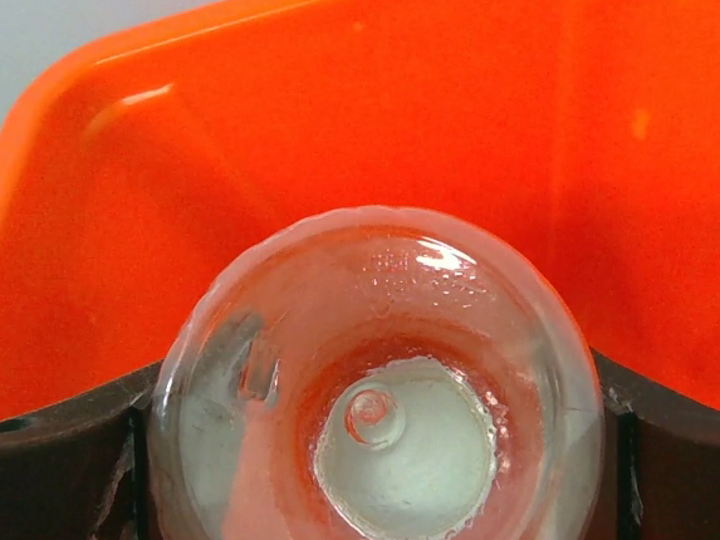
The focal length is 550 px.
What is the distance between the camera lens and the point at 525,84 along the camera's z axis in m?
0.255

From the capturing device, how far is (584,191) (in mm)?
308

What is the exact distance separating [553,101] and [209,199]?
18.5 centimetres

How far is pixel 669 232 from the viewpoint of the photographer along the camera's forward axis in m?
0.245

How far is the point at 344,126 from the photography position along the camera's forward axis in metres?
0.271

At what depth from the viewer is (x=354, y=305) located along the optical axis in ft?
0.383

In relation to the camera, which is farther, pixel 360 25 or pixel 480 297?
pixel 360 25

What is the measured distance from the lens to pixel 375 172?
29.8 cm

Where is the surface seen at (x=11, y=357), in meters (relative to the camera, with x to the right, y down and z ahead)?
(-0.118, 0.030, 0.200)

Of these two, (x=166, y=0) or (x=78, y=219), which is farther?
(x=166, y=0)

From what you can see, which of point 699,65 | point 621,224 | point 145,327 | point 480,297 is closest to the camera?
point 480,297

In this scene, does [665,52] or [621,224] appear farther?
[621,224]

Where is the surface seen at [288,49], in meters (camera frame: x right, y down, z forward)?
(-0.030, -0.095, 0.238)

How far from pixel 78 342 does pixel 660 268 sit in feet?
0.870

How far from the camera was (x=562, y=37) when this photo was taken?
23.4 cm

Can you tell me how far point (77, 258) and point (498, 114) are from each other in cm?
20.2

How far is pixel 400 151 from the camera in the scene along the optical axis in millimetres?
286

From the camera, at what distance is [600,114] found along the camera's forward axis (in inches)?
10.34

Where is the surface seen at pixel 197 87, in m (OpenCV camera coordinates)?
(-0.072, -0.082, 0.250)

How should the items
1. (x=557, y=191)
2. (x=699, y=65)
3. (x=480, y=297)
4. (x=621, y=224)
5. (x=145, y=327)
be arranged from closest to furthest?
(x=480, y=297)
(x=699, y=65)
(x=145, y=327)
(x=621, y=224)
(x=557, y=191)

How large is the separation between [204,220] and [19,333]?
11.4cm

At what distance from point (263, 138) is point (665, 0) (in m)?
0.187

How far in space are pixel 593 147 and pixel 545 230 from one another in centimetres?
7.9
